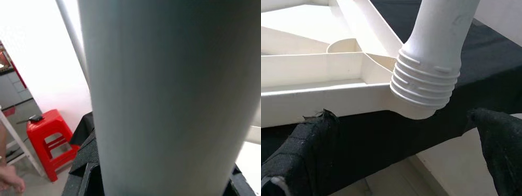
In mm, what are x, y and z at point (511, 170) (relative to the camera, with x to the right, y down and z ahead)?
(42, 25, 74)

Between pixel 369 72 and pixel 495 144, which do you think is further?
pixel 369 72

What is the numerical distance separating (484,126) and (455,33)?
92 mm

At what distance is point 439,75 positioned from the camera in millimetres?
170

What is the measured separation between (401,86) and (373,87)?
28mm

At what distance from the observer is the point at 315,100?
16.3 centimetres

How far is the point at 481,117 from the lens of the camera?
9.8 centimetres

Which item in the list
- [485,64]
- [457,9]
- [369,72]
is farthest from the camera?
[485,64]

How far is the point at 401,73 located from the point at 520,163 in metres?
0.120

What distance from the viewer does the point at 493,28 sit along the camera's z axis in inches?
21.05

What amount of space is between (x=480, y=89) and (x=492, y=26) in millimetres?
292

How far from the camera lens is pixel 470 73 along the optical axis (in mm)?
314

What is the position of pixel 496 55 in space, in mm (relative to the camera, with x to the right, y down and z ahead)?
(196, -80, 398)

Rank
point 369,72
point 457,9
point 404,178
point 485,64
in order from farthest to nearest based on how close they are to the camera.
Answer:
point 404,178 → point 485,64 → point 369,72 → point 457,9

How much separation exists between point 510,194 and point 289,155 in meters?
0.074

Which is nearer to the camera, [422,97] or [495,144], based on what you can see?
[495,144]

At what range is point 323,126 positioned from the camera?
0.084m

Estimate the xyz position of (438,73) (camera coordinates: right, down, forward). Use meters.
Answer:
(0.037, -0.019, 0.169)

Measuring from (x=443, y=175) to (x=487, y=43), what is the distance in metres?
0.585

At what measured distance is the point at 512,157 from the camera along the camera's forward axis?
0.074 meters

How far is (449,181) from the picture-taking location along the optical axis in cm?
83.4

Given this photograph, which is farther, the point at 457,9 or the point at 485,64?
the point at 485,64

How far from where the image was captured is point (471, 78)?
0.302 m
